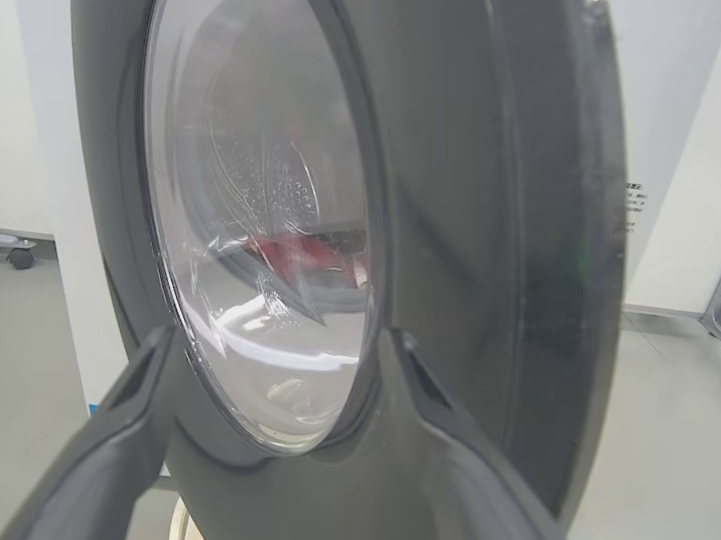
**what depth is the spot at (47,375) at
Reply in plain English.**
The camera is 820 millimeters from the spot at (47,375).

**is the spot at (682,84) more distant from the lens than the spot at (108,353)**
no

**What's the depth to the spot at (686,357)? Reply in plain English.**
Its depth is about 1229 millimeters.

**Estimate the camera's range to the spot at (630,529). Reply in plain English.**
It's 718 millimeters away.

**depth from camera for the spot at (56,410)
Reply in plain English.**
744 millimeters or so.

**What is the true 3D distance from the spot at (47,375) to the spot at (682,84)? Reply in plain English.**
About 978 millimeters, straight-line.

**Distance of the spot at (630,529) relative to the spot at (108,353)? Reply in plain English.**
Straight line: 748 millimeters.

